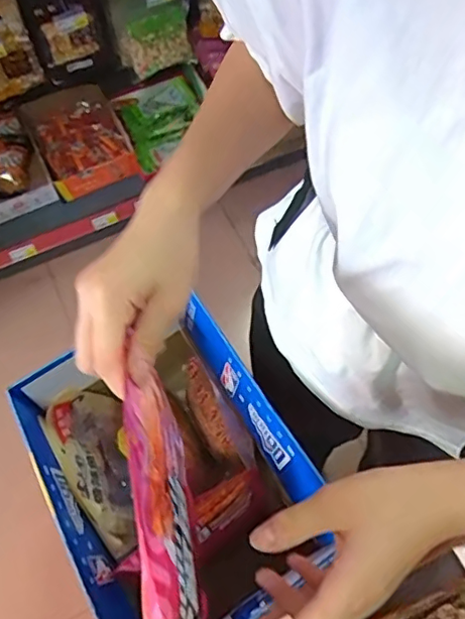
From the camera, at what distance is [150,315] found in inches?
13.49

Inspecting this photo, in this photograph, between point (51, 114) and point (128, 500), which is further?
point (51, 114)

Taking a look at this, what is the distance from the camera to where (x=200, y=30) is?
126.6 cm

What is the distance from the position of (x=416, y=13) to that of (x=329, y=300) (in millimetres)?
303

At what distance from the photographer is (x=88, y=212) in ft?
4.330

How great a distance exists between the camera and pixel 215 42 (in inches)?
51.59

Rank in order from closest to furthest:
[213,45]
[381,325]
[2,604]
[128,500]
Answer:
1. [381,325]
2. [128,500]
3. [2,604]
4. [213,45]

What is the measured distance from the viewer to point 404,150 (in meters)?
0.287

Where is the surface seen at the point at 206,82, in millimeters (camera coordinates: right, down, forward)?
(-66, -574, 1370)

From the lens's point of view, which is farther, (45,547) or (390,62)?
(45,547)

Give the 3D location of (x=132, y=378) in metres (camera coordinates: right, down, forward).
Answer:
(-0.060, 0.040, 0.337)

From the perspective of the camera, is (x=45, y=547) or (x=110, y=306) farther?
(x=45, y=547)

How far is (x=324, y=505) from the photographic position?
13.99 inches

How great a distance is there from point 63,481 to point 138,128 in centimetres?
102.5

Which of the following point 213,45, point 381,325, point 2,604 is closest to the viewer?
point 381,325

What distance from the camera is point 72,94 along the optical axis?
1.424 m

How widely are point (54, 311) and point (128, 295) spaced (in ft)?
3.720

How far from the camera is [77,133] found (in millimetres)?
1370

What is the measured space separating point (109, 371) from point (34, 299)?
1150 mm

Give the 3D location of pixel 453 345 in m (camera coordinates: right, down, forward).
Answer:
(0.134, 0.021, 0.360)

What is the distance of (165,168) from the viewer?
38.6 centimetres

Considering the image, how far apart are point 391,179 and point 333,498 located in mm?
191

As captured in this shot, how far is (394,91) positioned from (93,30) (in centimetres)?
104.1
